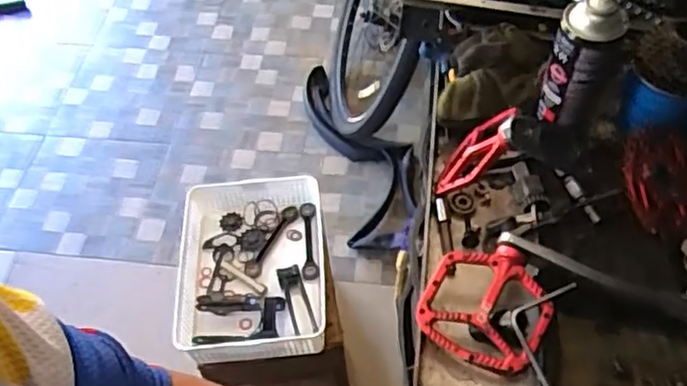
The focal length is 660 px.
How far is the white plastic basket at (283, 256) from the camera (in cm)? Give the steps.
Opposite edges: (252, 178), (251, 359)
Real size ≈ 32.3 cm
Size in the image = √((252 - 251)² + (359 - 178)²) = 181 px
Distance from the camera = focal length · real size / size in the image = 660 · 32.3 / 181 = 117.8 cm
